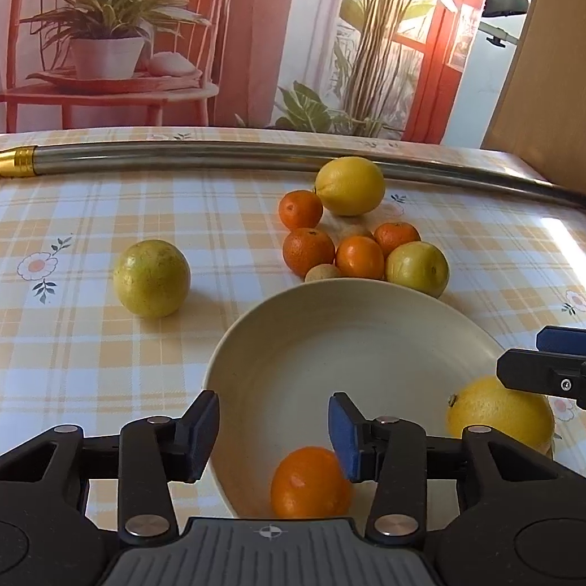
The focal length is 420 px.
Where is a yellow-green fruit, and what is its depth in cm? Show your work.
Position in the image: (152, 277)
Edges: (151, 239), (151, 317)
Apparent span = 317 - 239 = 78 px
Real span ≈ 4.5 cm
Depth = focal length · real span / apparent span = 420 · 4.5 / 78 = 24.2 cm
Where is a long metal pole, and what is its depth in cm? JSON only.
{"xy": [124, 154], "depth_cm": 36.7}
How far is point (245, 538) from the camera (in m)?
0.06
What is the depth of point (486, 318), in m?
0.30
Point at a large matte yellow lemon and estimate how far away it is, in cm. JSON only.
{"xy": [519, 414], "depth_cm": 17.0}
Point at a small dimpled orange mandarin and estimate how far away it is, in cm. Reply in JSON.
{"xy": [308, 486], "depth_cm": 15.9}
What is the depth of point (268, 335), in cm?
23.5
